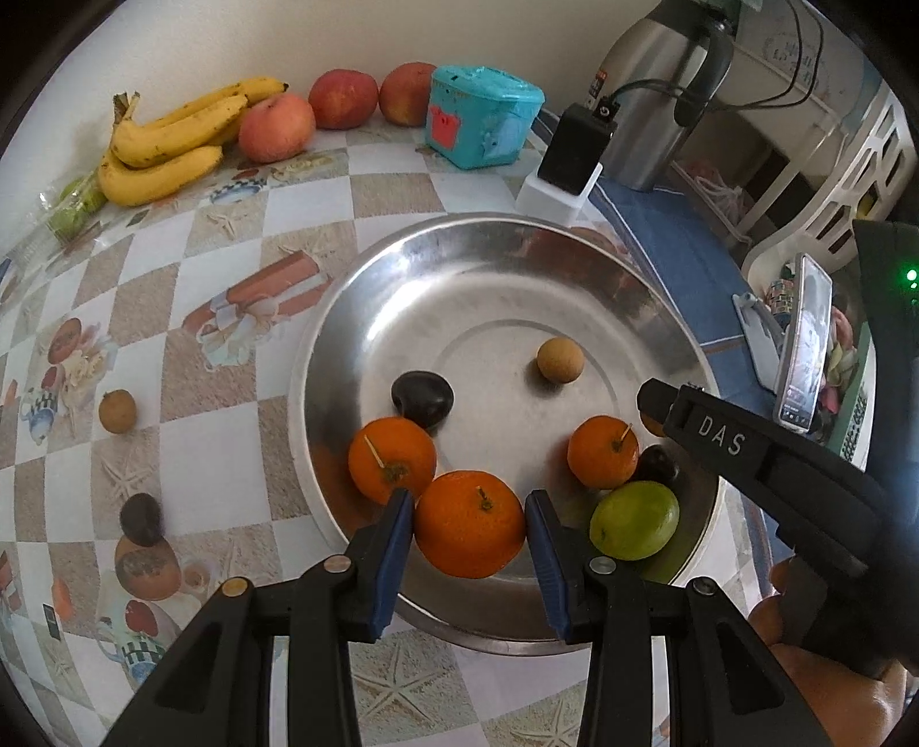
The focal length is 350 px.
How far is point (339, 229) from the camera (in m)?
0.207
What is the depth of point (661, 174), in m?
0.314
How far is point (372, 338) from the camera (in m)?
0.176
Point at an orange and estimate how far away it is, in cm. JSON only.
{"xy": [470, 527], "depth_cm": 10.9}
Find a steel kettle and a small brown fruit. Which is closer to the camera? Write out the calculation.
Steel kettle: pixel (646, 138), depth: about 26.8 cm
Small brown fruit: pixel (560, 359), depth: about 17.9 cm
Comparison: 17.9 < 26.8
Closer: small brown fruit
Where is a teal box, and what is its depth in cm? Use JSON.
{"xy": [483, 112], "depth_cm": 20.5}
